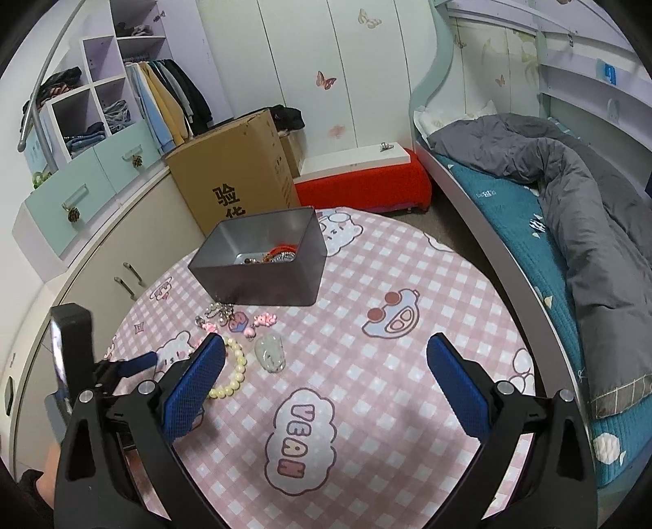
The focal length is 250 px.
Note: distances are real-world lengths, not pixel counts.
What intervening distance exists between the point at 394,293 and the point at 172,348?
27.7 cm

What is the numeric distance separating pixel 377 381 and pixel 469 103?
1.783 metres

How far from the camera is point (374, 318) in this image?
0.787 ft

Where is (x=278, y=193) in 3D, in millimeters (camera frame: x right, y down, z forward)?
(-194, -306, 1020)

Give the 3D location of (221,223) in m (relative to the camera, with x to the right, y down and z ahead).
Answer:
(-0.143, -0.059, 0.324)

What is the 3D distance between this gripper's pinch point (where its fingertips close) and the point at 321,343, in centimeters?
11.2

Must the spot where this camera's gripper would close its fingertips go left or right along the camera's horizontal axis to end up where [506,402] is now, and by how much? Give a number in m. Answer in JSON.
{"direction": "right", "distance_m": 0.055}

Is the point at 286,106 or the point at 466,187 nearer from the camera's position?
the point at 466,187

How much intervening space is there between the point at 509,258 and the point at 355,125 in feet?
4.018

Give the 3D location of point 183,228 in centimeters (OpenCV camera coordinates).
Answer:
(-64.3, -17.1, 100.9)

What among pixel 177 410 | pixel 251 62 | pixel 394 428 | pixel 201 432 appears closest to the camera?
pixel 177 410

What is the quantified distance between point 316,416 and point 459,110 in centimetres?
179.1

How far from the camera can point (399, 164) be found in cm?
127.1

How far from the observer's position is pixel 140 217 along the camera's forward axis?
0.753m

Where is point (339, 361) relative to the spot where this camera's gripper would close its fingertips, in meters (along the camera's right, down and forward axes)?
(0.012, 0.050, 0.086)

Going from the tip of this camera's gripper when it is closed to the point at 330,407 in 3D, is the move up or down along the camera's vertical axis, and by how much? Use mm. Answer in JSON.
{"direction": "down", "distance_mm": 82}

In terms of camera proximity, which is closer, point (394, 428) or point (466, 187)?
point (394, 428)

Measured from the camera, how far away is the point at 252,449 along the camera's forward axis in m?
0.167

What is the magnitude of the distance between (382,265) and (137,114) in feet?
4.262

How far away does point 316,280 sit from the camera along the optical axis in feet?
0.907

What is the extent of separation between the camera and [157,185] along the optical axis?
2.770ft

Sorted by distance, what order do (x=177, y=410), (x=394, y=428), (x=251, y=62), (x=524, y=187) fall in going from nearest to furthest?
(x=177, y=410) < (x=394, y=428) < (x=524, y=187) < (x=251, y=62)

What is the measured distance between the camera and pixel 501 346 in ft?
0.589

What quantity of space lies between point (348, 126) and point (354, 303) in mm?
1483

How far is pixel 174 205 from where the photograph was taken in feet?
3.110

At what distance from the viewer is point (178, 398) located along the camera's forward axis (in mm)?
64

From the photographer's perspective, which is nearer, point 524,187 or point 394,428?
point 394,428
